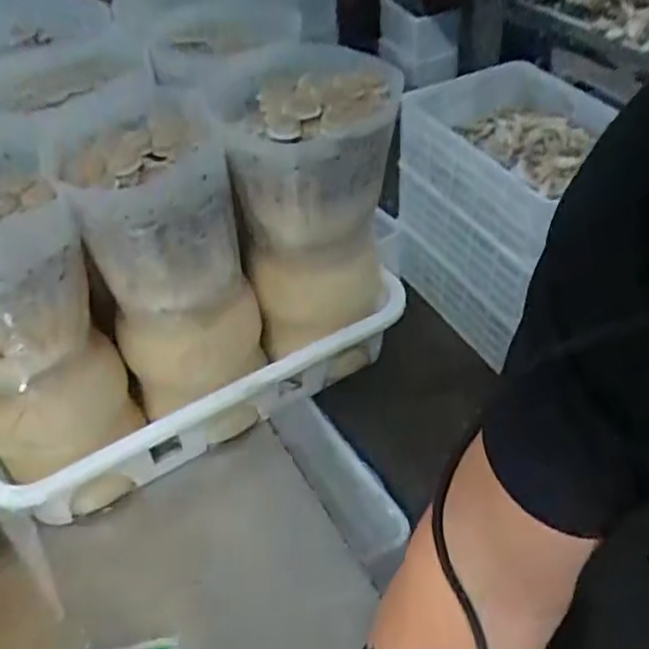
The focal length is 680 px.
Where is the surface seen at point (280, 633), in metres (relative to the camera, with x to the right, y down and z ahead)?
(-0.036, 0.256, 0.562)

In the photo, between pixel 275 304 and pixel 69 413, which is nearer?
pixel 69 413

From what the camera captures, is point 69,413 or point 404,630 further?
point 69,413

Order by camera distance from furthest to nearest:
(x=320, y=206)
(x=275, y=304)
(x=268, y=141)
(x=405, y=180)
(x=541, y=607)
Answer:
(x=405, y=180)
(x=275, y=304)
(x=320, y=206)
(x=268, y=141)
(x=541, y=607)

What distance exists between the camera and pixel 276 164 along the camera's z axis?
526 millimetres

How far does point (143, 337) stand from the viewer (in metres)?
0.597

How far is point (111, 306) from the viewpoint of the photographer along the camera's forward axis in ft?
1.929

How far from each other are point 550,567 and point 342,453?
0.980 metres

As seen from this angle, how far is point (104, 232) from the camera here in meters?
0.486

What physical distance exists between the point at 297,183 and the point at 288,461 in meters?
0.277

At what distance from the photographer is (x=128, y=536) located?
0.655m

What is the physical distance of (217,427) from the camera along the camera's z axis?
67.4cm

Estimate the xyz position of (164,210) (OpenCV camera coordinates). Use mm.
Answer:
(-114, -81, 485)

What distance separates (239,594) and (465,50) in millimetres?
2209

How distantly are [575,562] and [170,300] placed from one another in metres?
0.364

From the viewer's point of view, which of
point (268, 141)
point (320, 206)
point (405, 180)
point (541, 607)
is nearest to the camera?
point (541, 607)

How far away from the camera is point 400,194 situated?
1.893m

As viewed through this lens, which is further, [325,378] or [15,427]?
[325,378]

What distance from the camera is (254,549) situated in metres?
0.599

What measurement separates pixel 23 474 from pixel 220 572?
191mm

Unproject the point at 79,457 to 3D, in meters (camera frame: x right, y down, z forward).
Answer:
(-0.214, 0.116, 0.590)

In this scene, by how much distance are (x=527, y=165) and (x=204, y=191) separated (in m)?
1.467

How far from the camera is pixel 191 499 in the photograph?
0.693 meters
